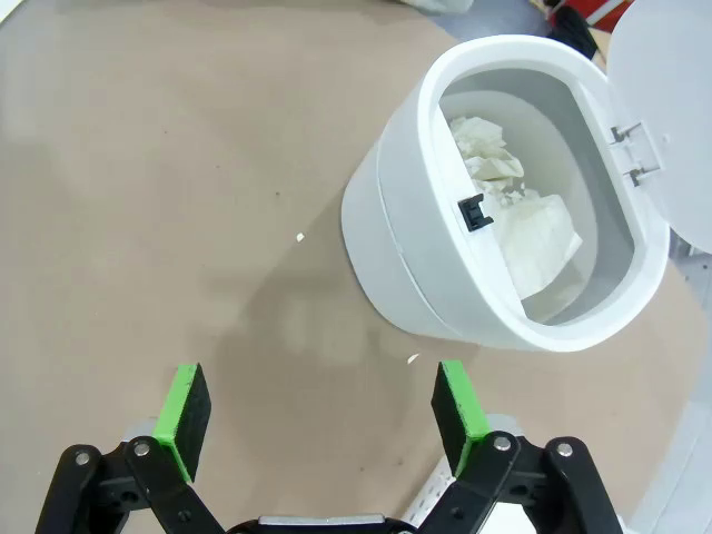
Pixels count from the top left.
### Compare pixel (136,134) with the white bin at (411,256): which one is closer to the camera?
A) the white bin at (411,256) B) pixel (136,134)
A)

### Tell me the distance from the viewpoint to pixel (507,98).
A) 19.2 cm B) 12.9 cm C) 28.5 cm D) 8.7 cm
A)

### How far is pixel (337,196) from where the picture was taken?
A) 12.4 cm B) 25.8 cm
B)

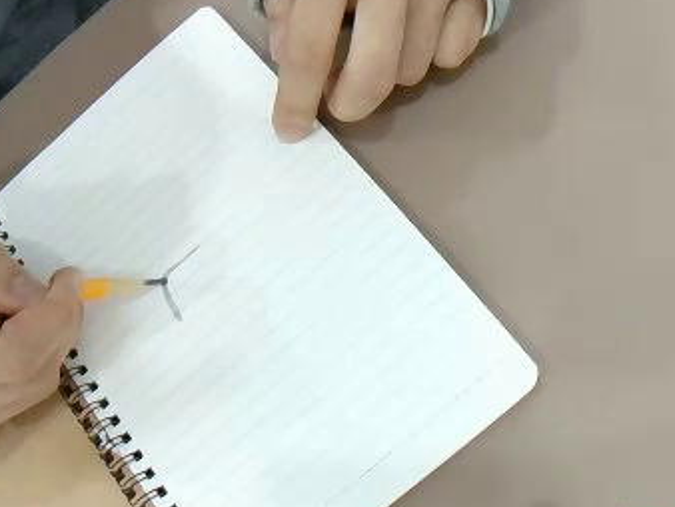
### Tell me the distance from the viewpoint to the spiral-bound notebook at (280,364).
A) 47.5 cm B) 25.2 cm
B)

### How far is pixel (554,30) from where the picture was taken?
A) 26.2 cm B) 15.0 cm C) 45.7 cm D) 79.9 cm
A)

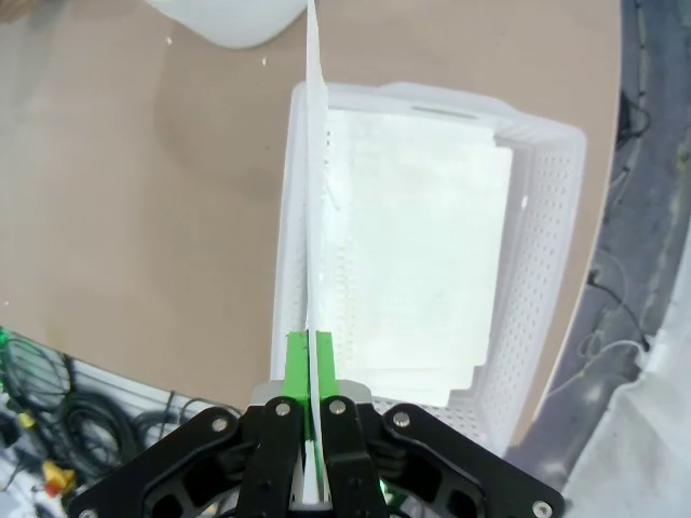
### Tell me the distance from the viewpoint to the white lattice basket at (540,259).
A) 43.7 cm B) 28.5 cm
B)

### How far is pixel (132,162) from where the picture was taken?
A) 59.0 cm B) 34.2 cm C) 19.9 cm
B)

